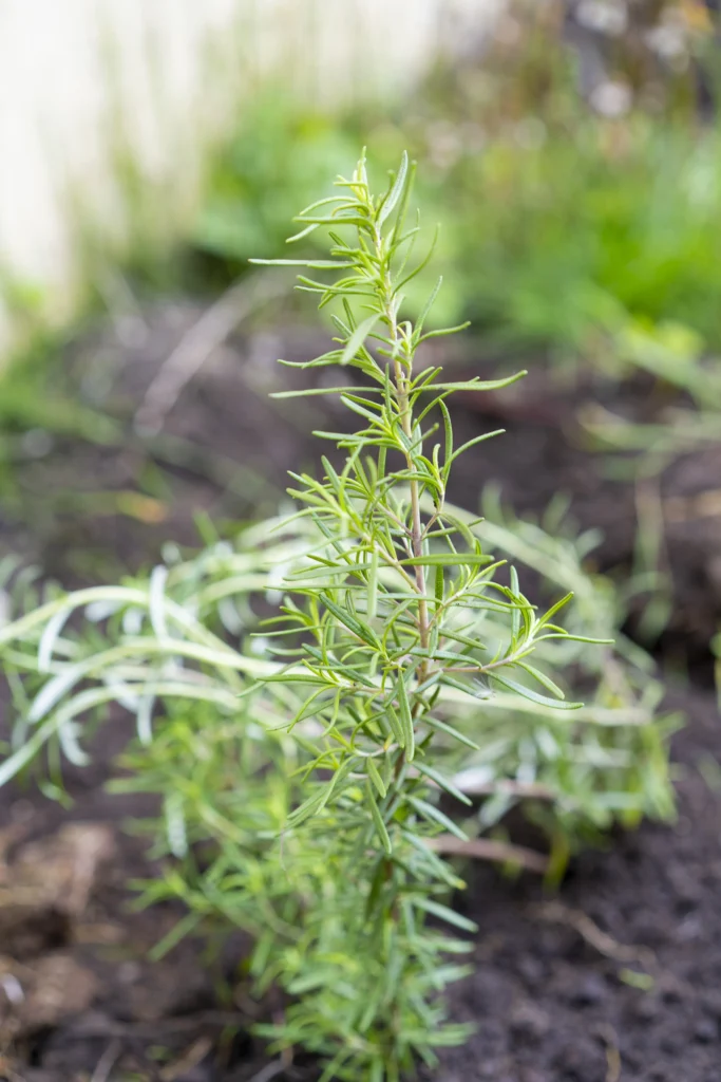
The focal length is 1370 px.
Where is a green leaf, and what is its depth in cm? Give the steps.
Position in the image: (533, 693)
Edges: (488, 674), (580, 709)
Apparent size = √((580 − 488)² + (709 − 674)²) = 98 px
Physical size ≈ 2.7 cm
Depth = focal length × physical size / apparent size = 1370 × 2.7 / 98 = 37.7 cm
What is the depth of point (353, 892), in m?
0.464
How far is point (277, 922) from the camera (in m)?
0.529
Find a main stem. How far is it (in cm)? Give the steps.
Position in the image: (408, 432)
Edges: (378, 230), (423, 675)
Apparent size = √((423 − 378)² + (675 − 230)²) = 447 px
Physical size ≈ 12.3 cm
Depth = focal length × physical size / apparent size = 1370 × 12.3 / 447 = 37.7 cm
